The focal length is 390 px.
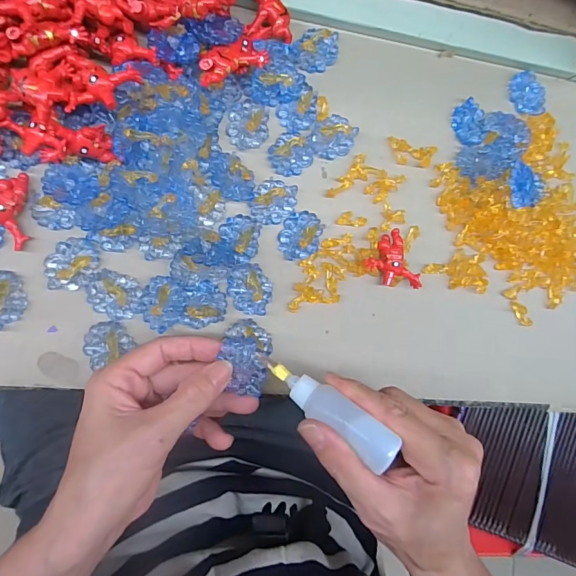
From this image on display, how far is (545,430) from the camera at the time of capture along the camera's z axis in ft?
1.953

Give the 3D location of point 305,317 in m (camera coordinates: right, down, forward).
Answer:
(0.013, 0.022, 0.302)

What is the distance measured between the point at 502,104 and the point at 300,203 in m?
0.204

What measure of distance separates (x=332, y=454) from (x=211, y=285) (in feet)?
0.453

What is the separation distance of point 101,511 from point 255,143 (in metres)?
0.247

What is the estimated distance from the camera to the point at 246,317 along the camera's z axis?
0.292 m

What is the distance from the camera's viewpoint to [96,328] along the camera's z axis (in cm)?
26.5

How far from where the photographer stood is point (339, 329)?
0.306 meters

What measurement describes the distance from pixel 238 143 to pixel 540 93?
26.6cm

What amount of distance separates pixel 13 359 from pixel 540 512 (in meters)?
0.705

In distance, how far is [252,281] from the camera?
28.4 cm

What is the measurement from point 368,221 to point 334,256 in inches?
1.61

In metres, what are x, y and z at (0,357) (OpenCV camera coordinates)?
(-0.190, 0.046, 0.258)

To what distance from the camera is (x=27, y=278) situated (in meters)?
0.260

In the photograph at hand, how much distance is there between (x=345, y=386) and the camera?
226 millimetres

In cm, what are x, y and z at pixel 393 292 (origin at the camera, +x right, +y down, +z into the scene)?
(8.3, 0.3, 31.5)

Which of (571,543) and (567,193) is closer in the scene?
(567,193)

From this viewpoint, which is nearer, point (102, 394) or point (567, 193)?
point (102, 394)

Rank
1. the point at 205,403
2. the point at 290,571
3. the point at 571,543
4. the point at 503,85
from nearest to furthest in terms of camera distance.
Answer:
the point at 205,403 → the point at 290,571 → the point at 503,85 → the point at 571,543

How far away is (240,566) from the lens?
26.2 cm

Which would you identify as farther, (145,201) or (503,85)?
(503,85)

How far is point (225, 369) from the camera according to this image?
0.240 m

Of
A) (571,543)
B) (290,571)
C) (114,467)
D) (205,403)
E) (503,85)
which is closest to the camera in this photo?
(114,467)
